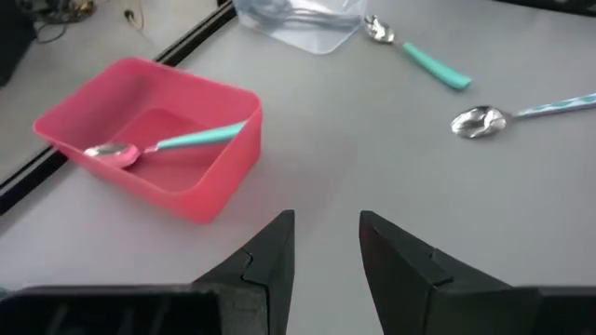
- To point the jaws dead-on at the pink bin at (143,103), how much should they move horizontally and vertically in the gripper's frame?
- left 205 millimeters, up 6 millimeters
- Horizontally speaking, is the teal-and-white patterned handle at (541,111) right of the tool tip? Write 1 for yes and 0 for no.
- 1
- Give the vertical distance between the gripper's pointing direction and the silver spoon at (453,79) in the hand-mounted camera view.
- up 34 millimeters
- If we only count the gripper's forward direction, how far is the pink bin from the fingertips?
- about 279 millimeters
- Which way to the silver spoon at (453,79) from the tool tip, left or right?
- right
- gripper pushed 100 millimeters where it points... still short of the silver spoon at (453,79)? Write 1 for yes and 0 for no.
- 1
